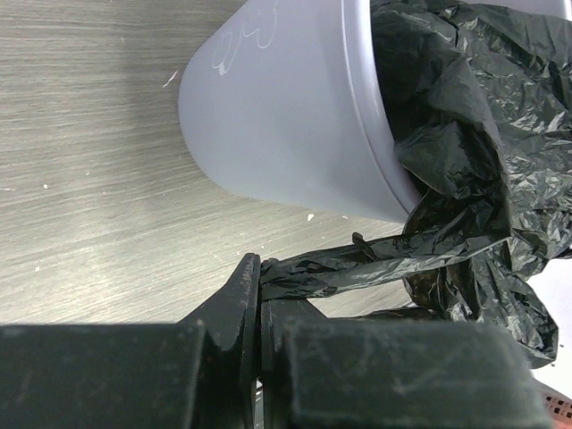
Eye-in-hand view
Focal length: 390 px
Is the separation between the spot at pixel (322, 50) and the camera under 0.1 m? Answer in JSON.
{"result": false}
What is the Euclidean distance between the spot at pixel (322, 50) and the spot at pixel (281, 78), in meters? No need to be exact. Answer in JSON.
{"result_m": 0.04}
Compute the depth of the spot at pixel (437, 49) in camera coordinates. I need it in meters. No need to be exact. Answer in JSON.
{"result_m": 0.20}
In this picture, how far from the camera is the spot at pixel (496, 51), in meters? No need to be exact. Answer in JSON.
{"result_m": 0.26}
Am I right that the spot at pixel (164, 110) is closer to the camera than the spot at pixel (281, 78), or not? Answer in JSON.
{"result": false}
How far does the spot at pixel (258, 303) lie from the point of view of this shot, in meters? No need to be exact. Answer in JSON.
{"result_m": 0.10}
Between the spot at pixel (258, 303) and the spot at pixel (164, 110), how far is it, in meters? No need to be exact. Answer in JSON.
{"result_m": 0.34}
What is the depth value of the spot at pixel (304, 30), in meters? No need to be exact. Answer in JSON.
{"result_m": 0.21}
